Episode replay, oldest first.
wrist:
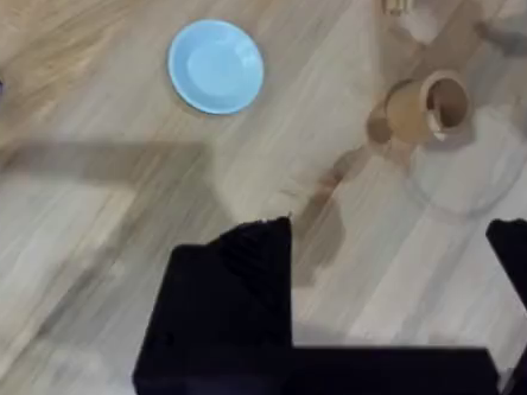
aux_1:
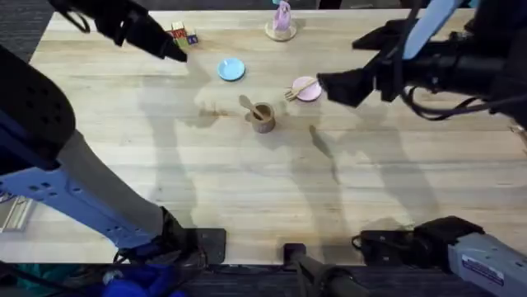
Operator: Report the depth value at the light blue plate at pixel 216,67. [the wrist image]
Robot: The depth is 370 millimeters.
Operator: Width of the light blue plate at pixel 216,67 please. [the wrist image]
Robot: I'd estimate 81 millimeters.
